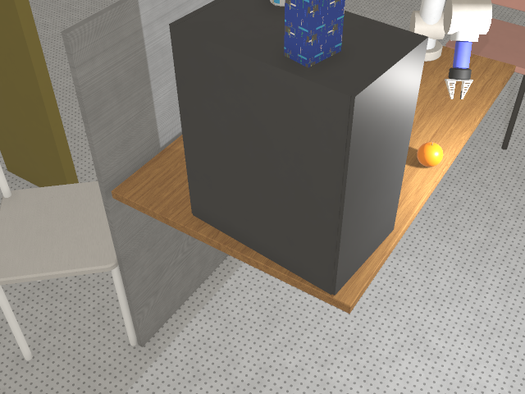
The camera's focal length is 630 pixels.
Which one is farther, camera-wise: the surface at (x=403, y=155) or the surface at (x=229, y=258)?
surface at (x=229, y=258)

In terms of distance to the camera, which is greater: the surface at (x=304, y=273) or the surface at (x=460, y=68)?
surface at (x=460, y=68)

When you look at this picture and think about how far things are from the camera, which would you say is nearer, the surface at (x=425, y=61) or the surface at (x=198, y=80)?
surface at (x=198, y=80)

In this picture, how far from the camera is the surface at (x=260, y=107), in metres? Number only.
1.30

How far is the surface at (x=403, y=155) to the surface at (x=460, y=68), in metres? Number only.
0.51

